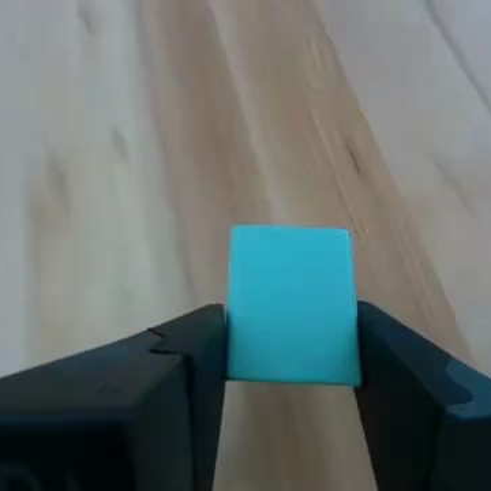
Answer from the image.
What's the distance between the gripper's fingertips and the cyan block (inches)? about 0.5 inches
